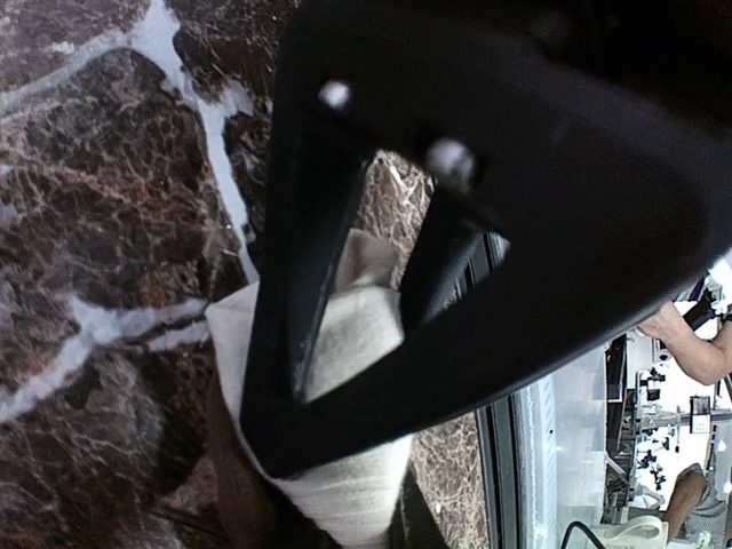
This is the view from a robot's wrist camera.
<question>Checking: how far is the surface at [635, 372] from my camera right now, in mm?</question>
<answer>roughly 748 millimetres</answer>
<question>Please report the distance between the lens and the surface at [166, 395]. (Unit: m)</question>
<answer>roughly 0.07 metres</answer>
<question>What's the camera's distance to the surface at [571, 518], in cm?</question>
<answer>roughly 33 centimetres</answer>
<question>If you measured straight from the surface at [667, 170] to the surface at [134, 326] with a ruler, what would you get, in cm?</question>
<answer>roughly 8 centimetres</answer>
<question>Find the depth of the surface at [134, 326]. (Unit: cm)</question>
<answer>roughly 7 centimetres</answer>
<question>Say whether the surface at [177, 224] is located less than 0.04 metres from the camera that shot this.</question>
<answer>nope</answer>
